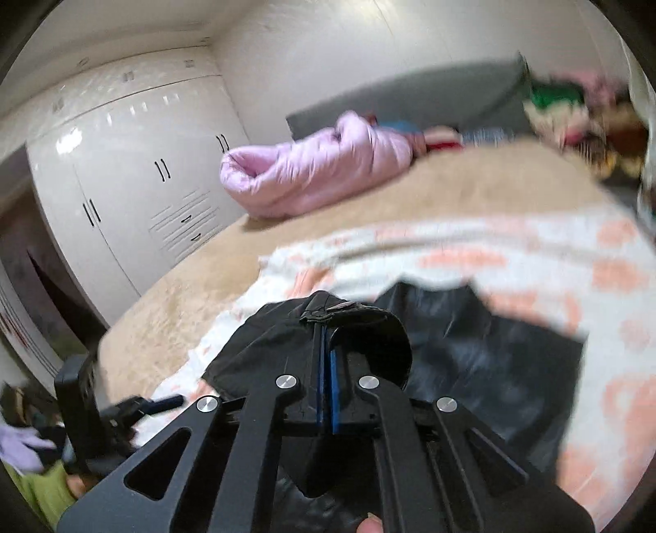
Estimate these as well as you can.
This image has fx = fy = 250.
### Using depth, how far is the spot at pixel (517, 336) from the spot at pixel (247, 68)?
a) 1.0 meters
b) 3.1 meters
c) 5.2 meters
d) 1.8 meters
b

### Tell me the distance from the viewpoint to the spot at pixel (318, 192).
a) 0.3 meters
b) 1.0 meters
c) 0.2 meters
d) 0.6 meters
b

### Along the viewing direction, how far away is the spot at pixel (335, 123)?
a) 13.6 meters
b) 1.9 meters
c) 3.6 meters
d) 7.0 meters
b

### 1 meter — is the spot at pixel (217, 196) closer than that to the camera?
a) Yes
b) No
b

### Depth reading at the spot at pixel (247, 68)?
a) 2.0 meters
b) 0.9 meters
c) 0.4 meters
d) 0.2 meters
a

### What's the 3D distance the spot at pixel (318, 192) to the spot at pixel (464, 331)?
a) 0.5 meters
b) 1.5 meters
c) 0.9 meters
c

